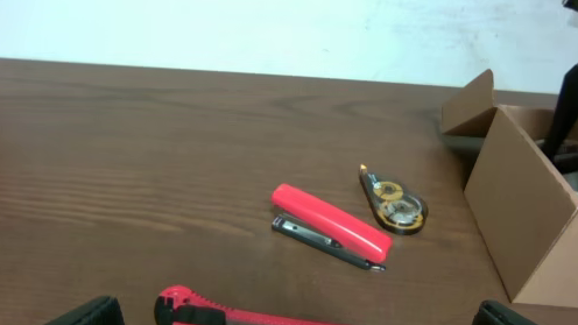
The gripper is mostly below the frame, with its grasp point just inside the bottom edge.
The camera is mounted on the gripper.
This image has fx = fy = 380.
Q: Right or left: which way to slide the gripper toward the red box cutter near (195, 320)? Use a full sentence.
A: From the hand's current position, the red box cutter near (195, 320) is to the left.
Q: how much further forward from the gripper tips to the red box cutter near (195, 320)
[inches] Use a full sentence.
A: Depth-wise, along the approach, the red box cutter near (195, 320) lies in front of the fingers by 4.4 inches.
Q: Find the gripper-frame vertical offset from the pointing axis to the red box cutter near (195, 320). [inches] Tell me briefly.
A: It's 4.5 inches down in the gripper's frame.
